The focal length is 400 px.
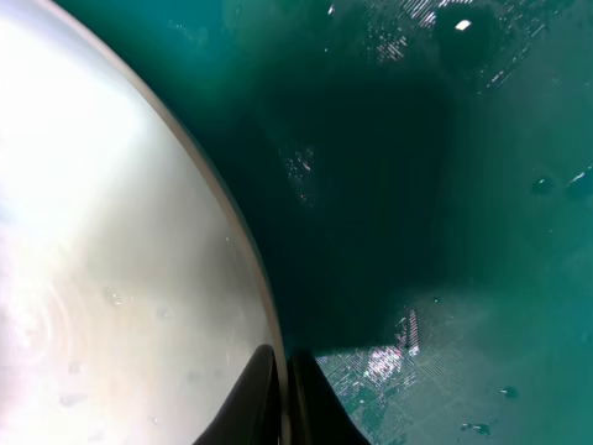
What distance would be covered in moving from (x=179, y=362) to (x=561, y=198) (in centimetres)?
9.8

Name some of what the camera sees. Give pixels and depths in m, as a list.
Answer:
- plate [52,211]: 0.099 m
- tray floor [483,247]: 0.087 m

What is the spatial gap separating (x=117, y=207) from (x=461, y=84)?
8.0 cm

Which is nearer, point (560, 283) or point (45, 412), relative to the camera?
point (560, 283)

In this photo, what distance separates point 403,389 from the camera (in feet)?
0.330

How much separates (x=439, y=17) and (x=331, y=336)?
7.3cm

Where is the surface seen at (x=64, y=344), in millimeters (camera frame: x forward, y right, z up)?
(111, -66, -35)

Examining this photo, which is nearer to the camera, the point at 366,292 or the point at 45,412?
the point at 366,292

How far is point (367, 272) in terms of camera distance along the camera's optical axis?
9.3cm

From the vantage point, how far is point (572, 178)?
0.262 ft

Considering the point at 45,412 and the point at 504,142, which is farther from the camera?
the point at 45,412

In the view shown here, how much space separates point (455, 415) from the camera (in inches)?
3.95

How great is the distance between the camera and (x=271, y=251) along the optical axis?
9.6 cm

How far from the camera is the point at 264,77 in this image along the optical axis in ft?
0.275

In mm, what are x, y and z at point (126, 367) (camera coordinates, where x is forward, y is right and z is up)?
(110, -48, -41)

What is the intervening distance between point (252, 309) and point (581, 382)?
3.02 inches

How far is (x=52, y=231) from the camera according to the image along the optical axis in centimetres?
10.1

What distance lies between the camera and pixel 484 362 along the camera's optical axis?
95mm
